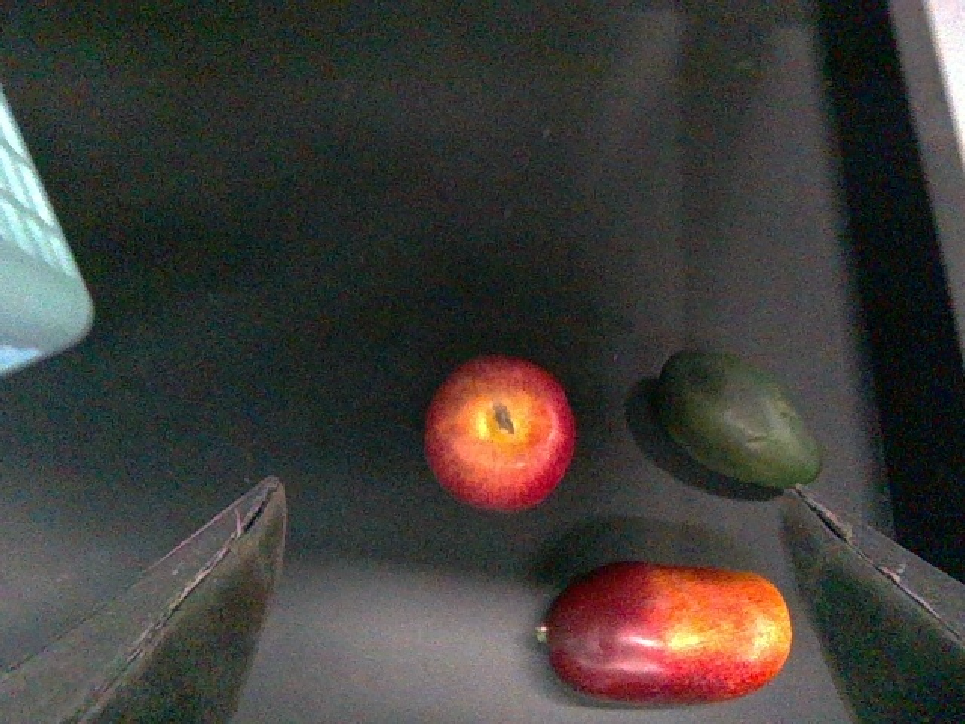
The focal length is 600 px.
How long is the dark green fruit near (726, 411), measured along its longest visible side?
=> 8.3 cm
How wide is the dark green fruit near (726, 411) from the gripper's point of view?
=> 5.6 cm
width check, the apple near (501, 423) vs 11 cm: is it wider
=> no
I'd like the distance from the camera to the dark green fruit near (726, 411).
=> 28.2 cm
